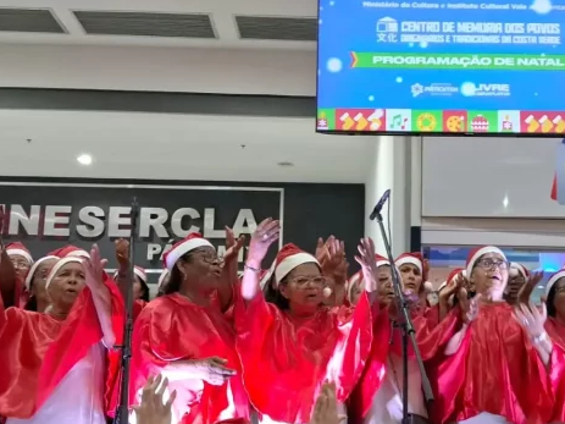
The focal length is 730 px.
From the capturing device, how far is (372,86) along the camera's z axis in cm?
324

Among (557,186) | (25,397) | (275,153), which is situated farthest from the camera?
(275,153)

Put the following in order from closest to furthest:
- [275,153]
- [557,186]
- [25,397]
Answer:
[25,397]
[557,186]
[275,153]

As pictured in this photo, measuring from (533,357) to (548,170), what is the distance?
253 cm

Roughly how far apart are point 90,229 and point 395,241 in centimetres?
412

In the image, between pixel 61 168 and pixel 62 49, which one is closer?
pixel 62 49

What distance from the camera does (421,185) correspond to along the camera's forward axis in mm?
5325

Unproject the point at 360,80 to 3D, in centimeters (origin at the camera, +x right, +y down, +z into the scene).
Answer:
(35, -59, 325)

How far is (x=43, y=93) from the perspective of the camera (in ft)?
19.3

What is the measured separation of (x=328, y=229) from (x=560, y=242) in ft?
11.0

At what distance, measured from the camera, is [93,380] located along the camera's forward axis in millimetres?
2972

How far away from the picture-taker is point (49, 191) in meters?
8.42

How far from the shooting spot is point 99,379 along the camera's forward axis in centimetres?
301

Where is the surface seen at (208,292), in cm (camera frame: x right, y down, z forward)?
(-32, 35, 319)

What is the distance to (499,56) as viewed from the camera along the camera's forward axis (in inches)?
127

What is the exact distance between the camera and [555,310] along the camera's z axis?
11.3 ft

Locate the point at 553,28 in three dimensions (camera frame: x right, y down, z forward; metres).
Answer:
(1.23, -0.84, 3.24)

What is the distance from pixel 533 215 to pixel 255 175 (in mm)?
3525

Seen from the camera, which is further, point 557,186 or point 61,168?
point 61,168

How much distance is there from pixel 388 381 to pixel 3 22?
3978 mm

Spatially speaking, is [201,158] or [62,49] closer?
[62,49]

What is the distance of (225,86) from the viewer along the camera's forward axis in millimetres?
5766

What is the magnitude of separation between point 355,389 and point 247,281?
67cm
